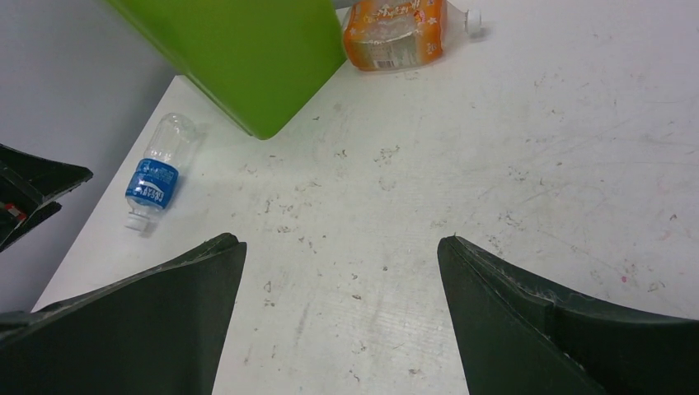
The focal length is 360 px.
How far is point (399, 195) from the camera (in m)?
0.441
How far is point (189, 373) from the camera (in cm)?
9.8
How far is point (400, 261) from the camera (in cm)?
39.9
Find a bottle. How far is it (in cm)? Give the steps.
Position in the image: (166, 156)
Edges: (132, 228), (185, 117)
Apparent size = √((185 - 132)² + (228 - 117)²) = 123 px
Real size ≈ 21.5 cm
Distance = focal length × real size / apparent size = 360 × 21.5 / 123 = 62.9 cm
